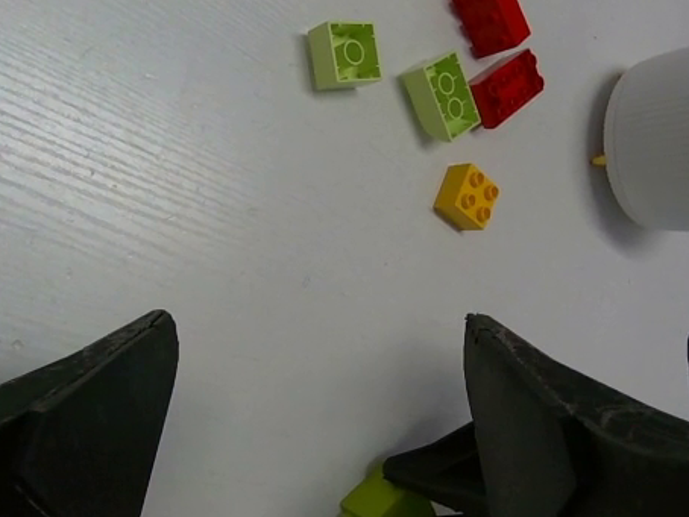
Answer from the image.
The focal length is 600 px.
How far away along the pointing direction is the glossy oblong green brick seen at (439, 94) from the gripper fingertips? ~223 millimetres
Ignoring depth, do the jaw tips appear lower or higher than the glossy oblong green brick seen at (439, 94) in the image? Lower
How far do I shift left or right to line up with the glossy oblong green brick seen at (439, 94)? Right 64 millimetres
